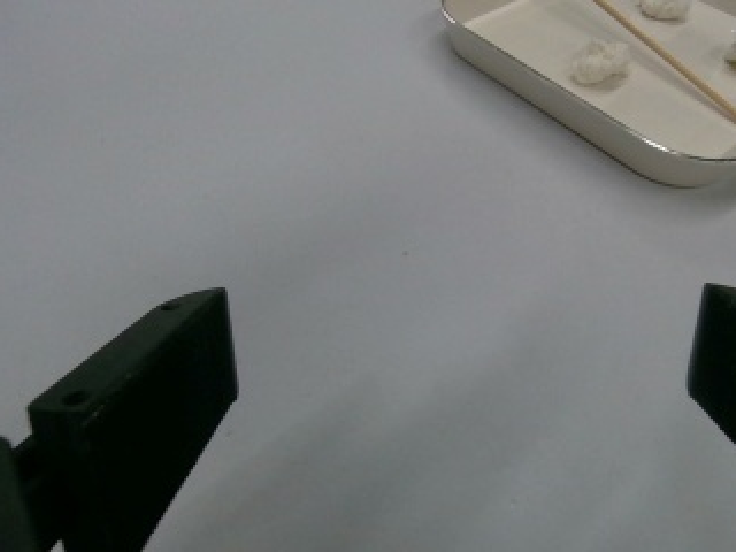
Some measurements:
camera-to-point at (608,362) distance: 13.7cm.
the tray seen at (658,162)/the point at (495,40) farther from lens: The point at (495,40).
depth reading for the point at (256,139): 19.6cm.
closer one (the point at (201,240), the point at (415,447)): The point at (415,447).
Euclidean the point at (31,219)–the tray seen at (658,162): 21.4cm.
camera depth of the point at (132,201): 17.9cm.
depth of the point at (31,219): 17.6cm.
